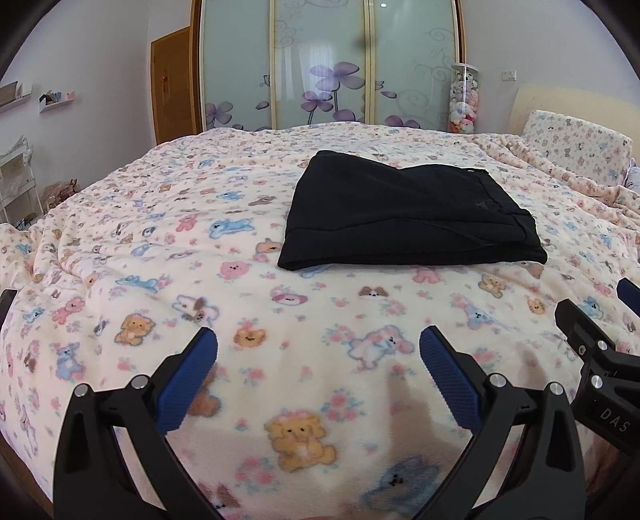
the surface at <492, 139> camera distance (cm)	89
camera-to-surface at <267, 448> distance (cm)	9
depth to the bed seen at <120, 256> (cm)	23
direct distance the bed seen at <120, 256>–the surface at <231, 394> (cm)	25
the surface at <231, 394> camera range (cm)	11
farther from lens, the surface at <317, 222> or the surface at <453, 163>	surface at <453, 163>
